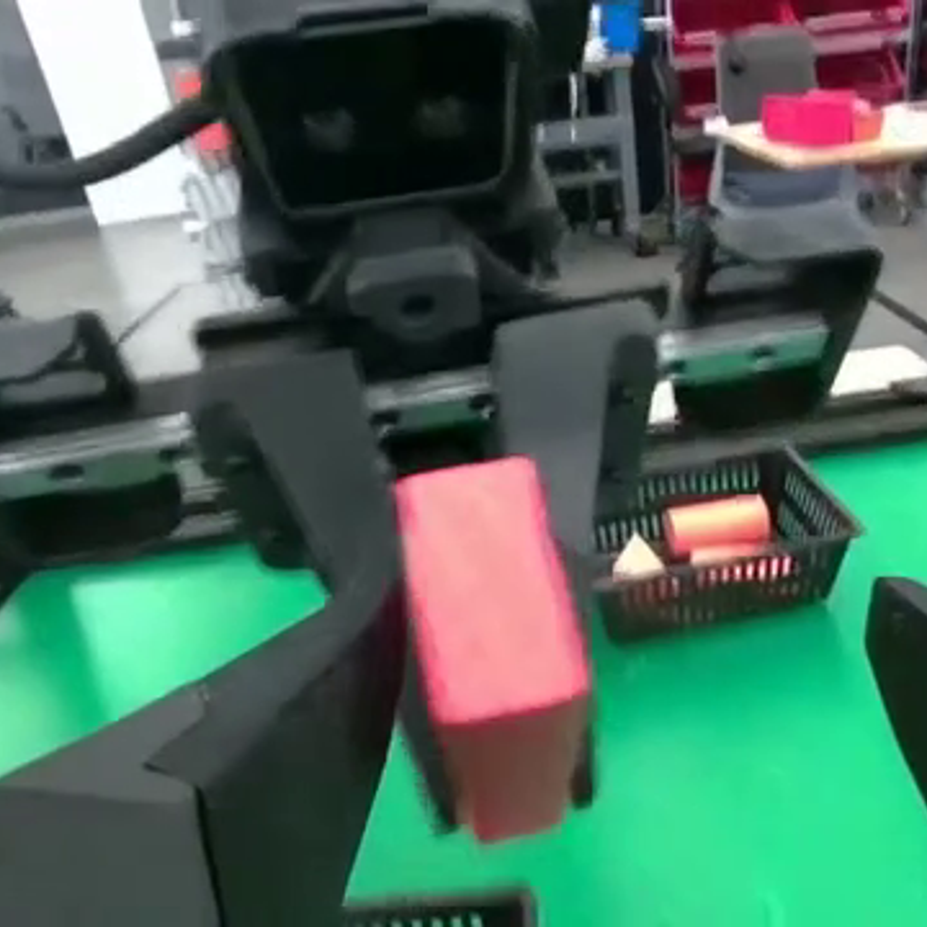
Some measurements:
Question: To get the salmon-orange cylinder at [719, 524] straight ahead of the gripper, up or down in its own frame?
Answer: down

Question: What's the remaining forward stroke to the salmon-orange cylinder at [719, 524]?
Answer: 365mm

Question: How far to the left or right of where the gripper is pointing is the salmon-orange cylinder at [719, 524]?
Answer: right 86mm

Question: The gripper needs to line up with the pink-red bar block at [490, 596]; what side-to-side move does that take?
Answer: left 19mm

